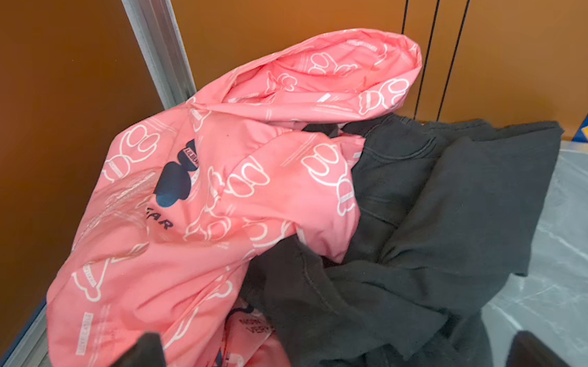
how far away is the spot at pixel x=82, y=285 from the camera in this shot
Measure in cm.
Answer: 26.5 cm
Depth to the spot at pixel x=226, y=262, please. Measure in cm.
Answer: 26.7 cm
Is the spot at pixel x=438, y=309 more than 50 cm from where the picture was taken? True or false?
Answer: False
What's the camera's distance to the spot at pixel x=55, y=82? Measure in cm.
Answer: 40.3 cm
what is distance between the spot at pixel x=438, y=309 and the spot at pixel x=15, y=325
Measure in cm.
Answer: 41.5 cm
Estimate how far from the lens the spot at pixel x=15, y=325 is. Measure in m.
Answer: 0.410 m
